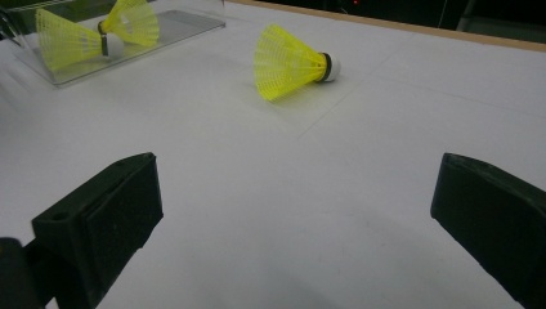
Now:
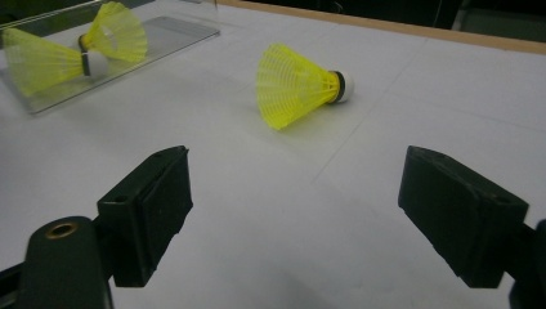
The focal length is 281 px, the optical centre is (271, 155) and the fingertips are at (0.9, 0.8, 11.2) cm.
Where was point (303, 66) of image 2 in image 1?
[293, 44]
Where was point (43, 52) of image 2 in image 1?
[67, 31]
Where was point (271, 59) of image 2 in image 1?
[267, 40]
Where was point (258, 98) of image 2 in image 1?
[255, 76]
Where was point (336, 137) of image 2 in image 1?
[321, 107]
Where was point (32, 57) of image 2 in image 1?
[58, 35]
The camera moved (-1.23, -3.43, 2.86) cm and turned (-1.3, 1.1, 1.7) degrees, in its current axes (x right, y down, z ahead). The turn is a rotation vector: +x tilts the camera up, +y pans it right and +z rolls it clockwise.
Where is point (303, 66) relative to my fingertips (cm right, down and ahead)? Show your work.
Match in image 1: (293, 44)
Lens distortion: small
With the camera's turn undone = (293, 44) rotated by (1.3, -1.1, -1.7) degrees = (284, 36)
Disparity in y = 36 - 66 = -30 px
Pixels from centre = 36 - 155 = -119 px
Depth = (focal length × move down - pixels from centre × move ahead) / disparity = (281 × (-3.43) - (-119) × 2.86) / (-30) = (-963.83 - (-340.34)) / (-30) = -623.49 / (-30) = 20.8 cm
Right of the camera = (x - centre x) × depth / focal length = (303 - 271) × 20.8 / 281 = 2.4 cm
Down from the camera = (y - centre y) × depth / focal length = (66 - 155) × 20.8 / 281 = -6.6 cm
Offset = (right, down, depth) - fingertips = (2.4, -6.6, 20.8) - (0.9, 0.8, 11.2) = (1.5, -7.4, 9.6) cm
Between the fingers? no
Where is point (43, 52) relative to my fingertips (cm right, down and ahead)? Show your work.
Match in image 1: (67, 31)
Lens distortion: small
With the camera's turn undone = (67, 31) rotated by (1.3, -1.1, -1.7) degrees = (53, 28)
Disparity in y = 28 - 52 = -24 px
Pixels from centre = 28 - 155 = -127 px
Depth = (focal length × move down - pixels from centre × move ahead) / disparity = (281 × (-3.43) - (-127) × 2.86) / (-24) = (-963.83 - (-363.22)) / (-24) = -600.61 / (-24) = 25.0 cm
Right of the camera ≈ -20.6 cm
Down from the camera ≈ -9.3 cm
Offset = (right, down, depth) - fingertips = (-20.6, -9.3, 25.0) - (0.9, 0.8, 11.2) = (-21.5, -10.1, 13.8) cm
Between the fingers? no
